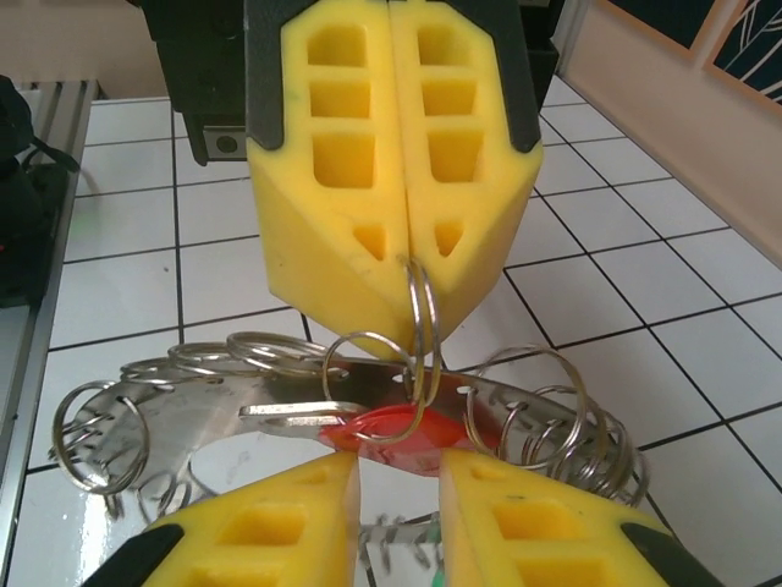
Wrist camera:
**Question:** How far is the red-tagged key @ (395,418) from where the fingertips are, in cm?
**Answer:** 1.2

